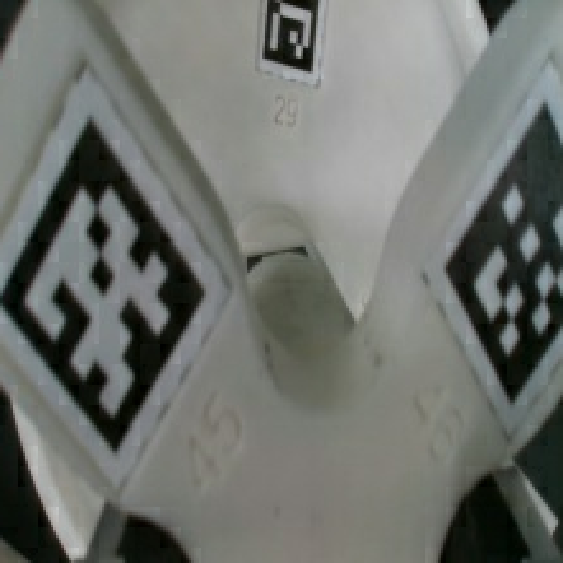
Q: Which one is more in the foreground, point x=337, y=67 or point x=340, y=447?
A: Point x=340, y=447
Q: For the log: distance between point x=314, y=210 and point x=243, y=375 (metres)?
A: 0.110 m
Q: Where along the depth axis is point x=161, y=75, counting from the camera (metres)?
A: 0.152 m
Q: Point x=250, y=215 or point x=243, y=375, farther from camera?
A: Point x=250, y=215
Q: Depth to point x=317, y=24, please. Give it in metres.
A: 0.156 m
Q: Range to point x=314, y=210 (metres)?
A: 0.166 m
